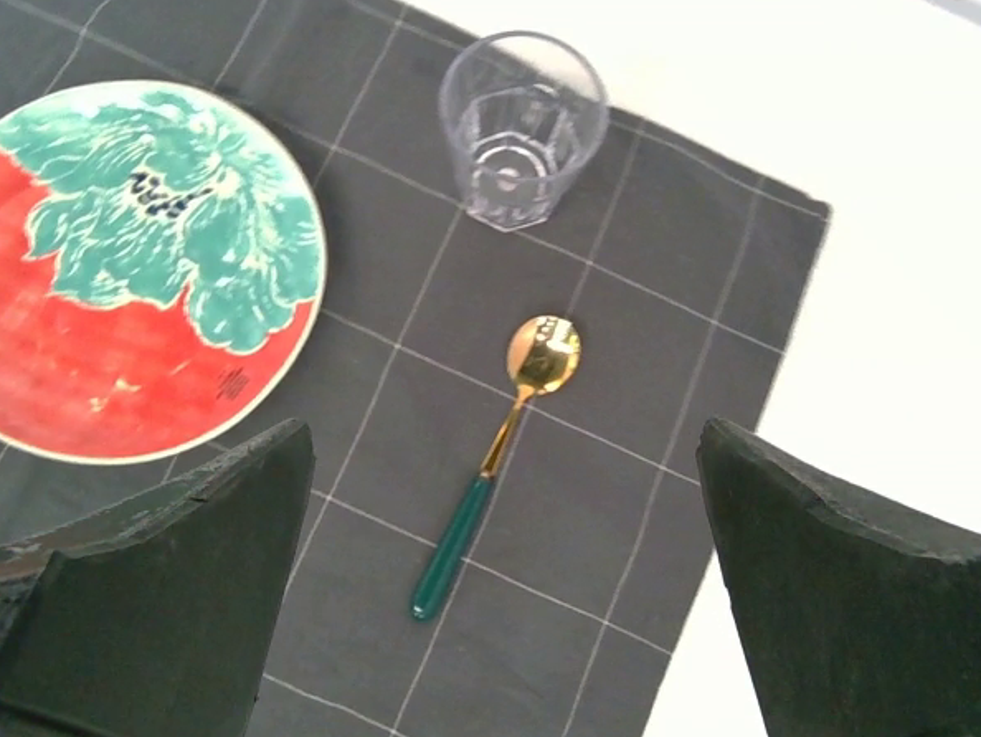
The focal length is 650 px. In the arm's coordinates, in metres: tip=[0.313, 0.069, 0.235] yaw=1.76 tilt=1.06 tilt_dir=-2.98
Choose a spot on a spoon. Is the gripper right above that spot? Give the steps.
Spoon: pixel (545, 346)
Spot straight below the gripper: (481, 452)
Error right in the picture ≈ 0.036 m
Error up in the picture ≈ 0.061 m
Picture right, in the arm's axes = (cos(yaw), sin(yaw)) = (cos(1.76), sin(1.76)) = (-0.188, 0.982)
Picture up, in the arm's axes = (-sin(yaw), cos(yaw)) = (-0.982, -0.188)
Move = error right × picture right + error up × picture up = 0.036 × (-0.188, 0.982) + 0.061 × (-0.982, -0.188) = (-0.067, 0.024) m
Target = tip + move = (0.313, 0.069) + (-0.067, 0.024) = (0.246, 0.093) m
Distance to move = √((-0.067)² + 0.024²) = 0.071 m
Lined up (within 0.02 m)? 0.071 ≥ 0.02, so no
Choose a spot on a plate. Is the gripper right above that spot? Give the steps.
Plate: pixel (152, 247)
Spot straight below the gripper: (481, 452)
Error right in the picture ≈ -0.192 m
Error up in the picture ≈ 0.116 m
Picture right, in the arm's axes = (cos(yaw), sin(yaw)) = (cos(1.76), sin(1.76)) = (-0.188, 0.982)
Picture up, in the arm's axes = (-sin(yaw), cos(yaw)) = (-0.982, -0.188)
Move = error right × picture right + error up × picture up = -0.192 × (-0.188, 0.982) + 0.116 × (-0.982, -0.188) = (-0.078, -0.210) m
Target = tip + move = (0.313, 0.069) + (-0.078, -0.210) = (0.235, -0.141) m
Distance to move = √((-0.078)² + (-0.210)²) = 0.224 m
Lined up (within 0.02 m)? 0.224 ≥ 0.02, so no
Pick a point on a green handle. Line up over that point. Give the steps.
Green handle: pixel (431, 590)
Spot straight below the gripper: (481, 452)
Error right in the picture ≈ -0.027 m
Error up in the picture ≈ -0.075 m
Picture right, in the arm's axes = (cos(yaw), sin(yaw)) = (cos(1.76), sin(1.76)) = (-0.188, 0.982)
Picture up, in the arm's axes = (-sin(yaw), cos(yaw)) = (-0.982, -0.188)
Move = error right × picture right + error up × picture up = -0.027 × (-0.188, 0.982) + (-0.075) × (-0.982, -0.188) = (0.079, -0.012) m
Target = tip + move = (0.313, 0.069) + (0.079, -0.012) = (0.392, 0.057) m
Distance to move = √(0.079² + (-0.012)²) = 0.080 m
Lined up to begin with (within 0.02 m)? 0.080 ≥ 0.02, so no
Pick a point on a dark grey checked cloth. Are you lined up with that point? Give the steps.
Dark grey checked cloth: pixel (681, 252)
Spot straight below the gripper: (481, 452)
Error right in the picture ≈ 0.125 m
Error up in the picture ≈ 0.127 m
Picture right, in the arm's axes = (cos(yaw), sin(yaw)) = (cos(1.76), sin(1.76)) = (-0.188, 0.982)
Picture up, in the arm's axes = (-sin(yaw), cos(yaw)) = (-0.982, -0.188)
Move = error right × picture right + error up × picture up = 0.125 × (-0.188, 0.982) + 0.127 × (-0.982, -0.188) = (-0.148, 0.099) m
Target = tip + move = (0.313, 0.069) + (-0.148, 0.099) = (0.165, 0.168) m
Distance to move = √((-0.148)² + 0.099²) = 0.178 m
Lined up (within 0.02 m)? 0.178 ≥ 0.02, so no
